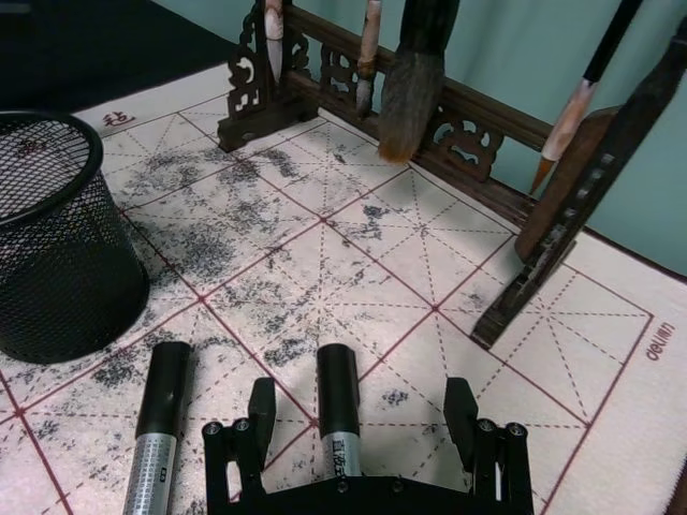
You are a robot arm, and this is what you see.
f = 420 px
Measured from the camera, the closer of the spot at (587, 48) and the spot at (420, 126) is the spot at (420, 126).
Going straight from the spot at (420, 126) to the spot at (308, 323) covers 12.8 centimetres.
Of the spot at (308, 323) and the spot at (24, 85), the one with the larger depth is the spot at (24, 85).
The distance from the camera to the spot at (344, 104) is 29.3 centimetres.
